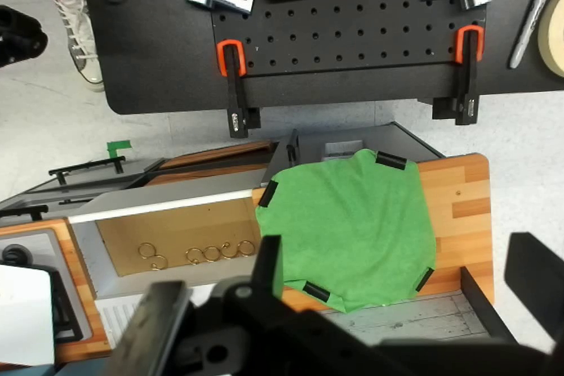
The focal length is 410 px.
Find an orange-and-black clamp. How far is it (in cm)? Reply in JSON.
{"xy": [242, 116], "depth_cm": 48.2}
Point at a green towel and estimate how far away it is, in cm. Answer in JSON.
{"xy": [345, 212], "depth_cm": 70.8}
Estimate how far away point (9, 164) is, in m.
1.293
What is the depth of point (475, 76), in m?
0.495
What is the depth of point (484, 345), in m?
0.096
